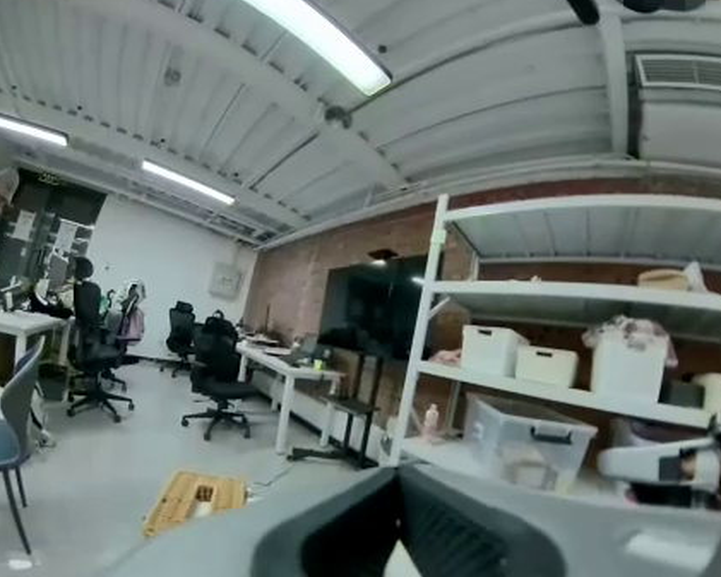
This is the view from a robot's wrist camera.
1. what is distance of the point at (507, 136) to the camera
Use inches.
It's roughly 71.1in from the lens.
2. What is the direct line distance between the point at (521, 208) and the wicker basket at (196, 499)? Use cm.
About 149.3cm, straight-line.
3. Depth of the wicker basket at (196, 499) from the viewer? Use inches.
Looks like 11.2in.
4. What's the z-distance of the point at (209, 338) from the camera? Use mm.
Depth: 2322mm.
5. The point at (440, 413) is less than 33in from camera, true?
No
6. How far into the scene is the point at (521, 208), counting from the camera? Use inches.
It's about 43.7in away.
